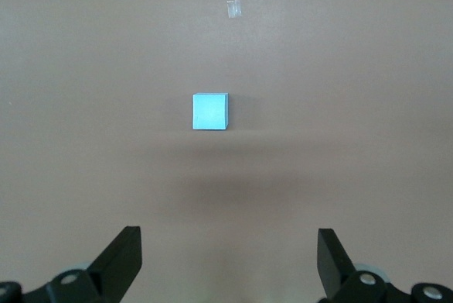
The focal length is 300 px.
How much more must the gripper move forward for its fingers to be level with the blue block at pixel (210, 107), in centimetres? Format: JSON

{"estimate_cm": 37.6}

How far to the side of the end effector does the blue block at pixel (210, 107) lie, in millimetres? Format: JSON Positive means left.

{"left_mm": 60}

